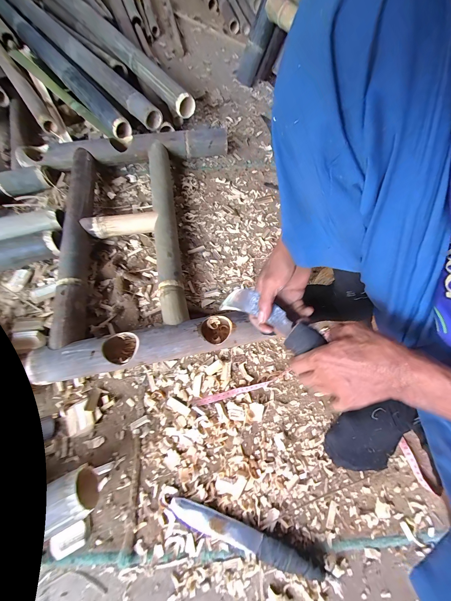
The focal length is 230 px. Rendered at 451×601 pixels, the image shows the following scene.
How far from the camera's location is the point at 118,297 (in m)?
0.540

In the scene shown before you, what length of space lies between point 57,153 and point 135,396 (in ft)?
2.294

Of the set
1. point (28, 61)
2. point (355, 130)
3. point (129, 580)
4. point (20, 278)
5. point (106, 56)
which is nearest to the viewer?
point (355, 130)

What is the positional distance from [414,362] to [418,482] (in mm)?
349

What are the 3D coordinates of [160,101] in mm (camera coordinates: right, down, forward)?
(-220, -675, 771)

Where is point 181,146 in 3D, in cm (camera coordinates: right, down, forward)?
(-13.7, -48.1, 71.3)

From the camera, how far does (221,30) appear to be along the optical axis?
1.219m

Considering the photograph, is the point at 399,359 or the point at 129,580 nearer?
the point at 399,359

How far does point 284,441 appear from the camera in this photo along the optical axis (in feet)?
1.425

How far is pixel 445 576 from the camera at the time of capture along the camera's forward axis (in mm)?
240

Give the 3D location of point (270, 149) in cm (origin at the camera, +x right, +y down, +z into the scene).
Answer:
(15.9, -52.9, 79.9)

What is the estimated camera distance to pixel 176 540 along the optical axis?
37.4 cm

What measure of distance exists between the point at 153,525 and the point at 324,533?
28.6cm

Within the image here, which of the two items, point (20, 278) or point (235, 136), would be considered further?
point (235, 136)

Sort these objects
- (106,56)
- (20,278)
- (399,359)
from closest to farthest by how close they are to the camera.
(399,359)
(20,278)
(106,56)

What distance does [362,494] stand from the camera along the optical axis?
0.406 metres

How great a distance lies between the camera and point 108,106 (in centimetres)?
69.5

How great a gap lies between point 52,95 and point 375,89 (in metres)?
1.102

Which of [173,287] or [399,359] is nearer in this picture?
[399,359]

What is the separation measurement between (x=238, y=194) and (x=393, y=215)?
555 millimetres

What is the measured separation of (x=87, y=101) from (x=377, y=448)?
119.7 cm

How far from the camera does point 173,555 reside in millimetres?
367

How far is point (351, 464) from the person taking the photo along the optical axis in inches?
16.27
